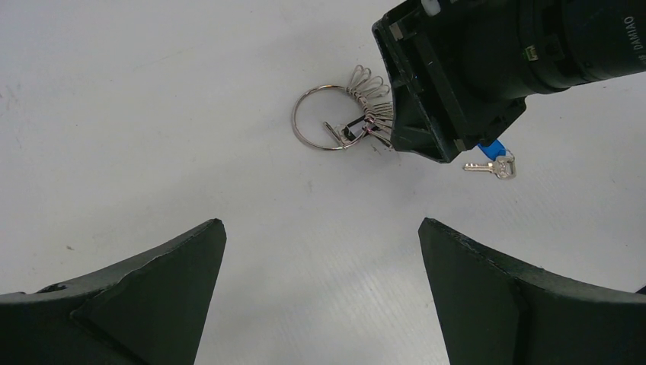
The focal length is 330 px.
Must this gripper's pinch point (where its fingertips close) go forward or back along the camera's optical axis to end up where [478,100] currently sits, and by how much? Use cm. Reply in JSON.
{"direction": "forward", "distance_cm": 4.3}

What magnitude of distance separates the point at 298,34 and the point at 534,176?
30.7 cm

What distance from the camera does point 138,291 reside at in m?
0.080

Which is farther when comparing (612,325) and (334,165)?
(334,165)

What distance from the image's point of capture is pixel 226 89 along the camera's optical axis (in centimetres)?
36.6

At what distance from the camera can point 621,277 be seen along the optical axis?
299 mm

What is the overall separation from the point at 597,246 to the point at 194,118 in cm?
42.0

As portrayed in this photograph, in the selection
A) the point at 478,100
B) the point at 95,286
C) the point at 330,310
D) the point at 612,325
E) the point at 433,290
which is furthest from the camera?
the point at 330,310

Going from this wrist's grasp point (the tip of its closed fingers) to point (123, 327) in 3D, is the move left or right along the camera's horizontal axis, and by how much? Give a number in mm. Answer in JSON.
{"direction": "left", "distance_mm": 45}

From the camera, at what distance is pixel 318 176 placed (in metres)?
0.329

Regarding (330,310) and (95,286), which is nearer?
(95,286)

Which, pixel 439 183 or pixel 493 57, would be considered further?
pixel 439 183

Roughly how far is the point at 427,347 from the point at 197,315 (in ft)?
0.728

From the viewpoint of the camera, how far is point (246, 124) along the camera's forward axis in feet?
1.146

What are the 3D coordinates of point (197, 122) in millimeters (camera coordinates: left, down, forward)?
(137, -68, 349)

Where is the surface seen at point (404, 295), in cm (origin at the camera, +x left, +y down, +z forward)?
(-6.8, 9.6, 28.9)

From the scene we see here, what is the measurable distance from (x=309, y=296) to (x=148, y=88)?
0.285m

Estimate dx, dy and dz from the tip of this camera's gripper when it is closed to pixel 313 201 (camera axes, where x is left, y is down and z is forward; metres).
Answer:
(0.012, -0.004, 0.170)

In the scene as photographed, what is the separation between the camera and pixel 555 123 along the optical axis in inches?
14.10

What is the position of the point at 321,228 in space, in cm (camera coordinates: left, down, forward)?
(0.5, 4.0, 30.9)

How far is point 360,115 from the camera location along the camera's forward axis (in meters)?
0.357

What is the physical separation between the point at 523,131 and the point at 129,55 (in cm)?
45.3

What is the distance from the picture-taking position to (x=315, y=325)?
0.278 metres

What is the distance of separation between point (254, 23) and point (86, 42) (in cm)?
19.9

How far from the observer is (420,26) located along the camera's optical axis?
0.177 metres

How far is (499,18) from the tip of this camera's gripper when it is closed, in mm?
130

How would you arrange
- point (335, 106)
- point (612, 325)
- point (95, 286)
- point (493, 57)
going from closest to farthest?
point (612, 325)
point (95, 286)
point (493, 57)
point (335, 106)
